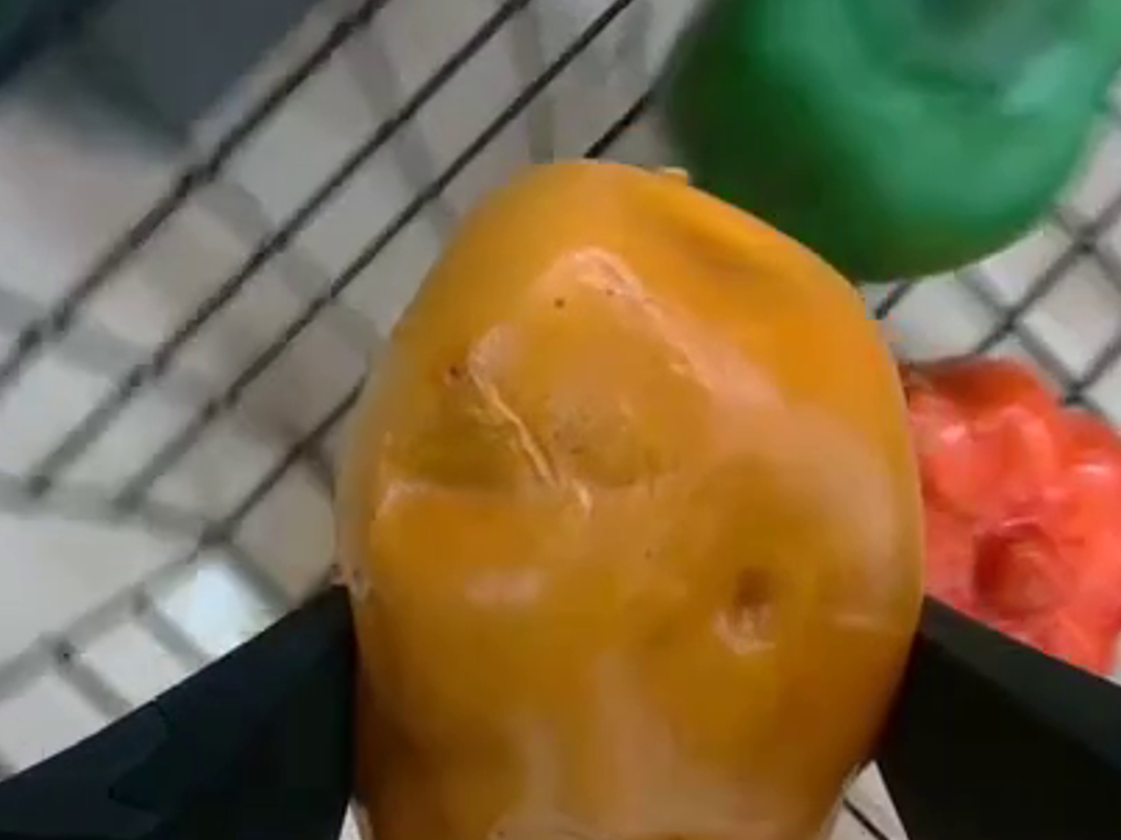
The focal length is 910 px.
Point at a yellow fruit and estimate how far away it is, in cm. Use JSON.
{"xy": [630, 485], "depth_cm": 7.8}
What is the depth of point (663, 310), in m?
0.080
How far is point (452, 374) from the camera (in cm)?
8.0
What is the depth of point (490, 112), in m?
0.211
